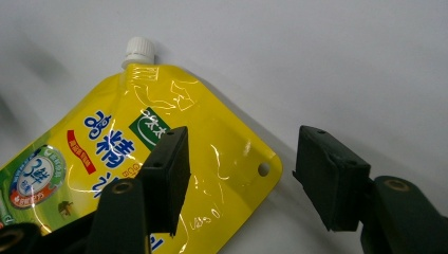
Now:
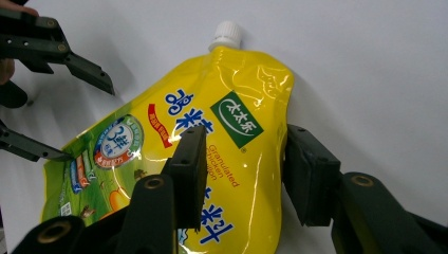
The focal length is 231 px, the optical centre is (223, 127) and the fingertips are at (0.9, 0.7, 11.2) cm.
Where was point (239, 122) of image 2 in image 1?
[159, 137]
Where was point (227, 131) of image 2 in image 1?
[149, 148]
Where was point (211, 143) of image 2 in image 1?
[135, 162]
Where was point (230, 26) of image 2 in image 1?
[141, 43]
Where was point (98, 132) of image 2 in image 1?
[14, 169]
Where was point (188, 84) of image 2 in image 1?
[106, 104]
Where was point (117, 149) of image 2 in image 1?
[36, 184]
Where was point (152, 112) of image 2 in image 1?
[72, 139]
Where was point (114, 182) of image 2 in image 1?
[35, 221]
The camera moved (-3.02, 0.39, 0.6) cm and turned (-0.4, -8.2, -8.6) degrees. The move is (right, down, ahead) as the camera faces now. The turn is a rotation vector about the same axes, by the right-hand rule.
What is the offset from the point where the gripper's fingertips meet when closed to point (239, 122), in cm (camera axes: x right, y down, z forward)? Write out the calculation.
Match in image 1: (159, 137)
Lens distortion: small
Without the rotation = (159, 137) rotated by (0.4, 8.2, 8.6) degrees = (193, 128)
Shift in x = 193 − 239 = -46 px
Pixels from centre = 193 − 223 = -30 px
Depth = (focal length × move right − pixels from centre × move ahead) ÷ shift = (231 × (-3.02) − (-30) × 0.6) ÷ (-46) = (-697.62 − (-18)) ÷ (-46) = -679.62 ÷ (-46) = 14.8 cm
Right of the camera = (x − centre x) × depth ÷ focal length = (239 − 223) × 14.8 ÷ 231 = 1.0 cm
Down from the camera = (y − centre y) × depth ÷ focal length = (122 − 127) × 14.8 ÷ 231 = -0.3 cm
Offset = (right, down, depth) − fingertips = (1.0, -0.3, 14.8) − (0.9, 0.7, 11.2) = (0.1, -1.0, 3.6) cm
If I closed now, would that point be between the fingertips? no
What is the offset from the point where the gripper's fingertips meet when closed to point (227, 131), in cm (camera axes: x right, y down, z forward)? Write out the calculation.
Match in image 1: (149, 148)
Lens distortion: small
Without the rotation = (149, 148) rotated by (0.4, 8.2, 8.6) degrees = (182, 137)
Shift in x = 182 − 227 = -45 px
Pixels from centre = 182 − 223 = -41 px
Depth = (focal length × move right − pixels from centre × move ahead) ÷ shift = (231 × (-3.02) − (-41) × 0.6) ÷ (-45) = (-697.62 − (-24.6)) ÷ (-45) = -673.02 ÷ (-45) = 15.0 cm
Right of the camera = (x − centre x) × depth ÷ focal length = (227 − 223) × 15.0 ÷ 231 = 0.3 cm
Down from the camera = (y − centre y) × depth ÷ focal length = (131 − 127) × 15.0 ÷ 231 = 0.3 cm
Offset = (right, down, depth) − fingertips = (0.3, 0.3, 15.0) − (0.9, 0.7, 11.2) = (-0.6, -0.4, 3.8) cm
If I closed now, would that point be between the fingertips? no
